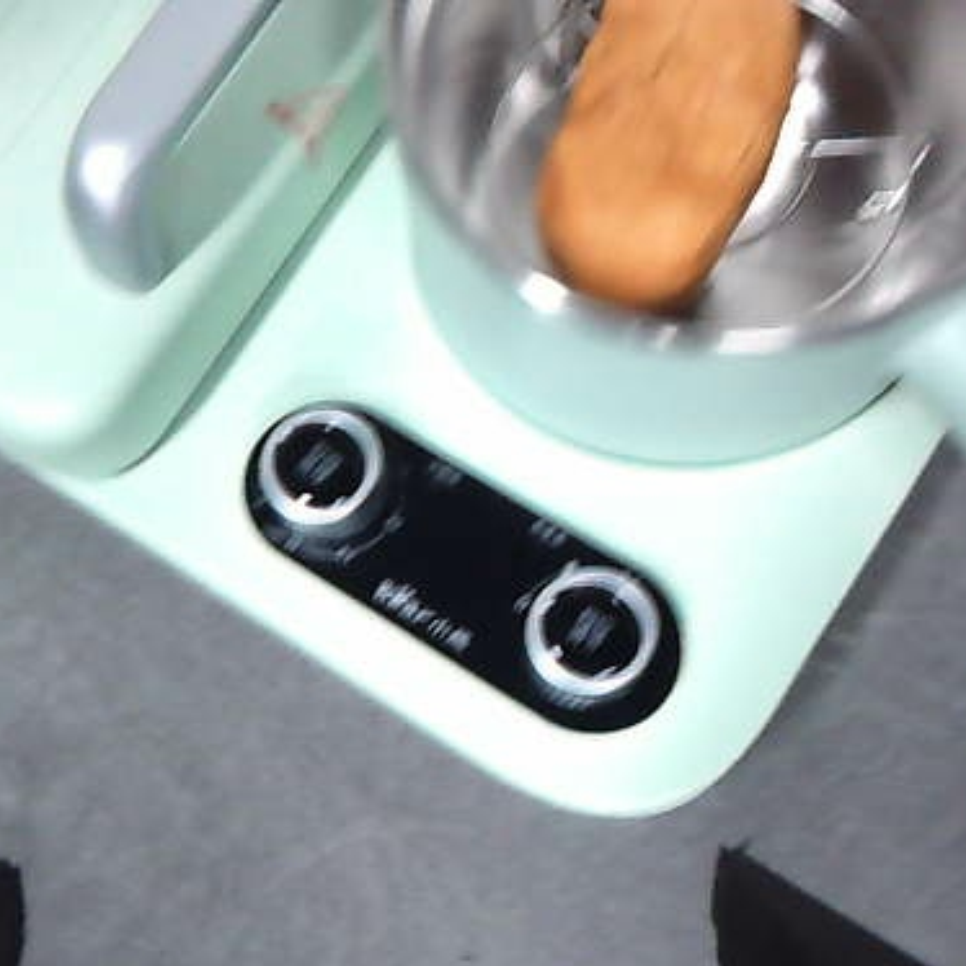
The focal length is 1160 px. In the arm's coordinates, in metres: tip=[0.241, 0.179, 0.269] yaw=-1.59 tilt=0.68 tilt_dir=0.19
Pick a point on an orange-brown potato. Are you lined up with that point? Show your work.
Orange-brown potato: pixel (665, 133)
Going straight down, the gripper lands at: (496, 943)
Gap right in the image ≈ 0.047 m
Gap up in the image ≈ 0.166 m
Image right, in the arm's axes = (cos(yaw), sin(yaw)) = (cos(-1.59), sin(-1.59)) = (-0.019, -1.000)
Image up, in the arm's axes = (-sin(yaw), cos(yaw)) = (1.000, -0.019)
Move = gap right * image right + gap up * image up = 0.047 * (-0.019, -1.000) + 0.166 * (1.000, -0.019) = (0.165, -0.050) m
Target = tip + move = (0.241, 0.179) + (0.165, -0.050) = (0.406, 0.129) m
Length of the move = sqrt(0.165^2 + (-0.050)^2) = 0.172 m
Lined up (within 0.02 m)? 0.172 >= 0.02, so no
